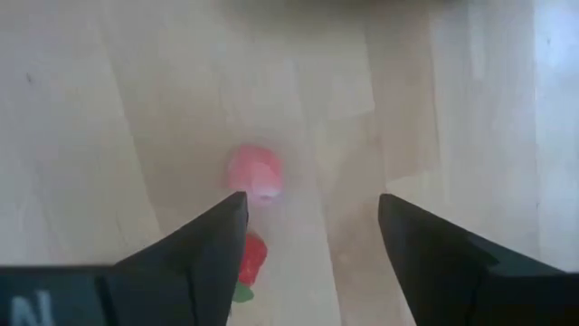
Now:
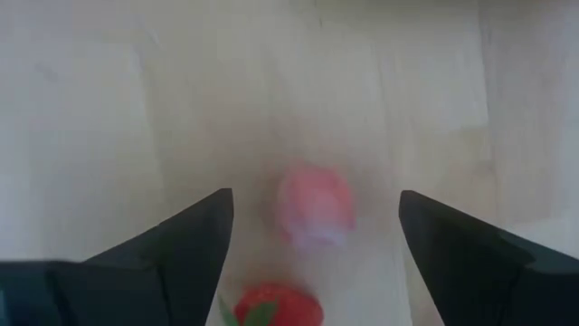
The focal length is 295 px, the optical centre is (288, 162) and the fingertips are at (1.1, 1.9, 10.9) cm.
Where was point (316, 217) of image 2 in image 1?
[260, 181]
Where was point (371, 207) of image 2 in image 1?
[297, 174]
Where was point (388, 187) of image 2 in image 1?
[308, 160]
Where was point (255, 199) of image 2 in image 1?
[213, 171]
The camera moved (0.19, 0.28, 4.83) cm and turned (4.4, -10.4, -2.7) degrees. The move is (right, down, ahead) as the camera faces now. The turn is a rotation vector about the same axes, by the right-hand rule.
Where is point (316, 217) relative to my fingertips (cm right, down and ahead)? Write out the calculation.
Match in image 1: (260, 181)
Lens distortion: small
With the camera's turn undone = (260, 181) rotated by (-4.4, 10.4, 2.7) degrees = (312, 204)
Shift in y = 204 − 217 = -13 px
Pixels from centre = 204 − 162 = 42 px
Depth = (focal length × move down − pixels from centre × move ahead) ÷ shift = (295 × 0.28 − 42 × 4.83) ÷ (-13) = (82.6 − 202.86) ÷ (-13) = -120.26 ÷ (-13) = 9.3 cm
Right of the camera = (x − centre x) × depth ÷ focal length = (316 − 288) × 9.3 ÷ 295 = 0.9 cm
Down from the camera = (y − centre y) × depth ÷ focal length = (217 − 162) × 9.3 ÷ 295 = 1.7 cm
From the fingertips = (right, down, depth) − fingertips = (0.9, 1.7, 9.3) − (1.1, 1.9, 10.9) = (-0.2, -0.2, -1.6) cm
Between the fingers? yes
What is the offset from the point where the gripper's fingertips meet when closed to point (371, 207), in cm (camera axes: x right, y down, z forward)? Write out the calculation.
Match in image 1: (297, 174)
Lens distortion: small
With the camera's turn undone = (297, 174) rotated by (-4.4, 10.4, 2.7) degrees = (351, 199)
Shift in x = 351 − 371 = -20 px
Pixels from centre = 351 − 288 = 63 px
Depth = (focal length × move right − pixels from centre × move ahead) ÷ shift = (295 × 0.19 − 63 × 4.83) ÷ (-20) = (56.05 − 304.29) ÷ (-20) = -248.24 ÷ (-20) = 12.4 cm
Right of the camera = (x − centre x) × depth ÷ focal length = (371 − 288) × 12.4 ÷ 295 = 3.5 cm
Down from the camera = (y − centre y) × depth ÷ focal length = (207 − 162) × 12.4 ÷ 295 = 1.9 cm
From the fingertips = (right, down, depth) − fingertips = (3.5, 1.9, 12.4) − (1.1, 1.9, 10.9) = (2.4, 0.0, 1.5) cm
Between the fingers? maybe
